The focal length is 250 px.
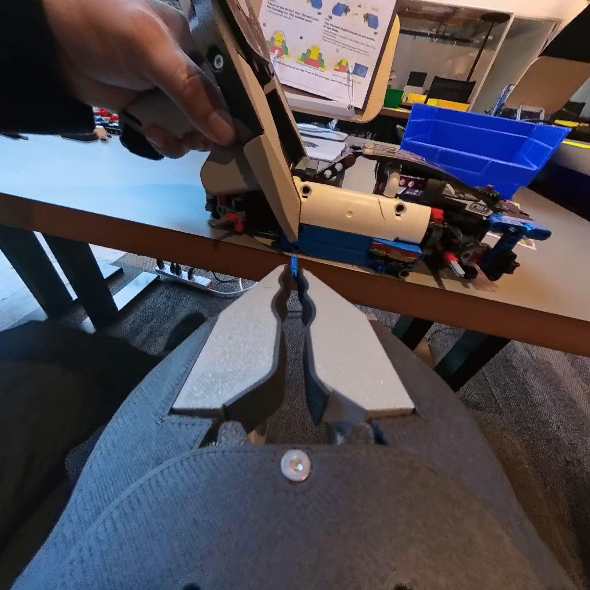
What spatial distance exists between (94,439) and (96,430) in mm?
11

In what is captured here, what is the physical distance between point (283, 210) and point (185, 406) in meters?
0.126

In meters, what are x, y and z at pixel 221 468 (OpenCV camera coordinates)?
(-0.015, 0.034, 0.049)

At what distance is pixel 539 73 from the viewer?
1352 millimetres

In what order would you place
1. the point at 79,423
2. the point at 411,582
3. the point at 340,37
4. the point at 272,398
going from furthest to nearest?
1. the point at 340,37
2. the point at 79,423
3. the point at 272,398
4. the point at 411,582

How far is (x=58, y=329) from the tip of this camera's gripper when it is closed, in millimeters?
327

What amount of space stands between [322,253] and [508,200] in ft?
1.362

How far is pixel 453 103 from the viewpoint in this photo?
160.7 centimetres

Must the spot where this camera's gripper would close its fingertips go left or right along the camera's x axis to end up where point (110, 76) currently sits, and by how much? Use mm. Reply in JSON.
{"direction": "left", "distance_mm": 108}

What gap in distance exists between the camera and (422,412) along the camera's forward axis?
6.4cm

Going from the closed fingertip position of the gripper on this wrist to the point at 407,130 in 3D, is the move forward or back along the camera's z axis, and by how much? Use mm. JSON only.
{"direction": "forward", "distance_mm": 274}

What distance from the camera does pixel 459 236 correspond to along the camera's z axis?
6.50 inches

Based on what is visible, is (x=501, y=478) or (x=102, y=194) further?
(x=102, y=194)

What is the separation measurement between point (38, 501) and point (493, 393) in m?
1.206

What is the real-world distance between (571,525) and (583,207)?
0.817 m

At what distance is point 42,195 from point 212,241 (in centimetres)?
15.3

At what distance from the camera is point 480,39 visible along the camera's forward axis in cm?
451.3

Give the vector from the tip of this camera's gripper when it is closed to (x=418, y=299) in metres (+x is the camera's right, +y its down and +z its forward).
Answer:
(0.094, 0.018, 0.034)

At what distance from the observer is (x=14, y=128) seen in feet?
0.522

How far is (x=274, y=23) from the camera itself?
555 mm

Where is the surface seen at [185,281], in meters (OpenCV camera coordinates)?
(-0.491, -0.063, 1.113)

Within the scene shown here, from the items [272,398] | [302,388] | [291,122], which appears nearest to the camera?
[272,398]

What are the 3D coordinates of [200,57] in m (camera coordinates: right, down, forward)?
(-0.058, -0.144, 0.151)

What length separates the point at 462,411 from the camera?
64 millimetres

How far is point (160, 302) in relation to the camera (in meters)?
1.060

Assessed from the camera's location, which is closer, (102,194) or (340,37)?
(102,194)
